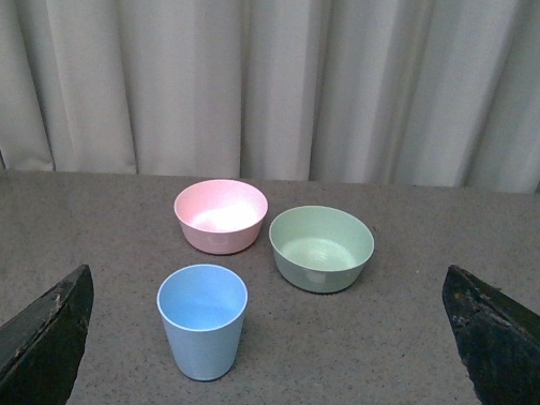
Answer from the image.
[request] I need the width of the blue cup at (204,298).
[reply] Approx. 7.1 centimetres.
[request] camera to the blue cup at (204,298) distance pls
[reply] Approx. 41.3 centimetres.
